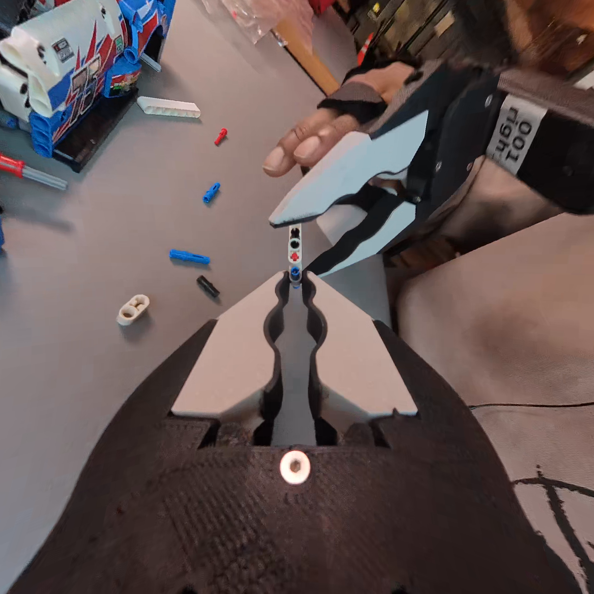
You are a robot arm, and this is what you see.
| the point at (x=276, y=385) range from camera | 7 cm |
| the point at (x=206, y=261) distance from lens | 16 cm |
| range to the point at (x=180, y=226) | 17 cm |
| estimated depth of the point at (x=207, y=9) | 32 cm |
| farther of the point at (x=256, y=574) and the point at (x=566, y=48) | The point at (x=566, y=48) |
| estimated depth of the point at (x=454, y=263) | 29 cm |
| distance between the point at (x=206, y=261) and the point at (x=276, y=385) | 12 cm |
